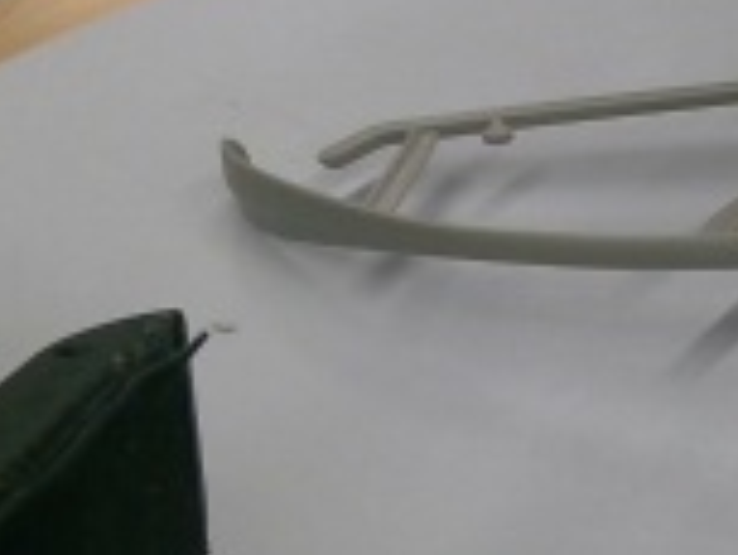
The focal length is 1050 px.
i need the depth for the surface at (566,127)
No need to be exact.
383 millimetres from the camera.
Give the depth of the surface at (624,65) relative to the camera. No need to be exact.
Somewhere near 407 millimetres.
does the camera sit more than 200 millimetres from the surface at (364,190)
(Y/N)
Y.
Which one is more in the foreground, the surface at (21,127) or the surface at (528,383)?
The nearer one is the surface at (528,383).
